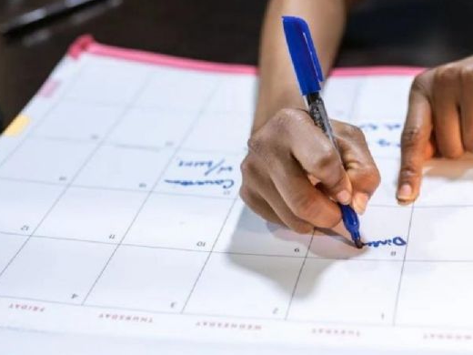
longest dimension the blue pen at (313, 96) I'd guess 5.7 inches.
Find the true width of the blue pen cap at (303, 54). 0.6 inches or so.
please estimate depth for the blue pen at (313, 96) 32.4 inches or so.
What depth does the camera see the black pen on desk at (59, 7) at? I'd say 45.0 inches.
